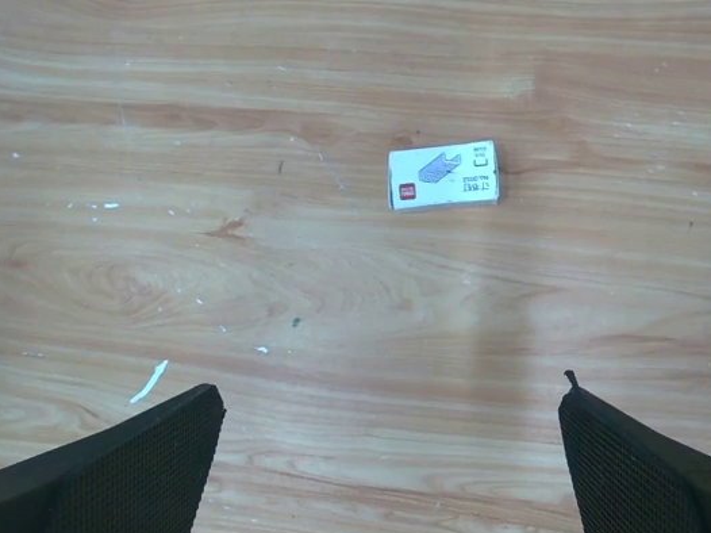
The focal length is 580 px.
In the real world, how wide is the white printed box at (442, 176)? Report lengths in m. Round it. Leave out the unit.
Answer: 0.03
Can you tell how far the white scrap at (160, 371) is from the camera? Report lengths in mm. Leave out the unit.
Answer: 338
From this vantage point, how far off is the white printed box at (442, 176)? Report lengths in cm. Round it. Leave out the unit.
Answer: 30
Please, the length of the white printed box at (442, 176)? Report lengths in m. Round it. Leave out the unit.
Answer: 0.06
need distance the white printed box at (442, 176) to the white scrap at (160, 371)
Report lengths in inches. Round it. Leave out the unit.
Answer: 8
